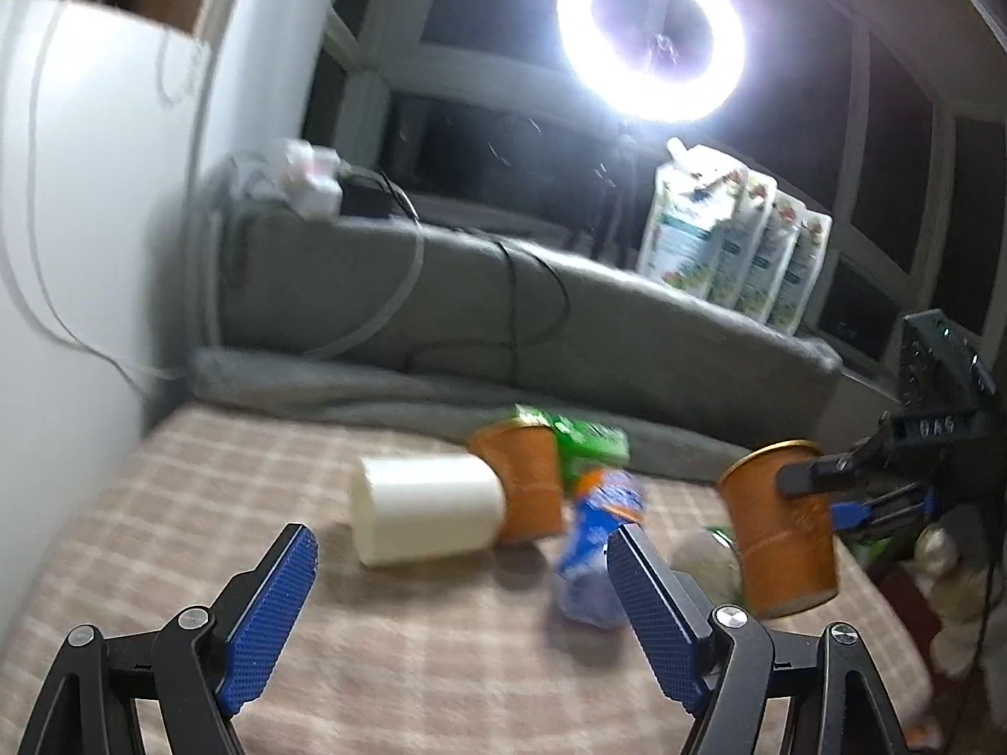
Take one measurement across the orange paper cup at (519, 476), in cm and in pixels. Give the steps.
Physical size ≈ 8.9 cm
Edges: (506, 422), (534, 538)
Apparent size = sqrt((534 - 506)^2 + (538 - 422)^2) = 119 px
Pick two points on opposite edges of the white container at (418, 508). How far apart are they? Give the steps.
Physical size ≈ 7.0 cm
Edges: (426, 457), (430, 558)
Apparent size = sqrt((430 - 426)^2 + (558 - 457)^2) = 101 px
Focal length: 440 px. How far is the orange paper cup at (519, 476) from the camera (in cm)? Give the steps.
Depth = focal length * physical size / apparent size = 440 * 8.9 / 119 = 32.9 cm
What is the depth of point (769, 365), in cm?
46.1
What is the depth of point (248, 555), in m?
0.266
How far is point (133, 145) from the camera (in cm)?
24.8
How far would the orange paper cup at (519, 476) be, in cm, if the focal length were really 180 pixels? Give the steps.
Depth = focal length * physical size / apparent size = 180 * 8.9 / 119 = 13.5 cm
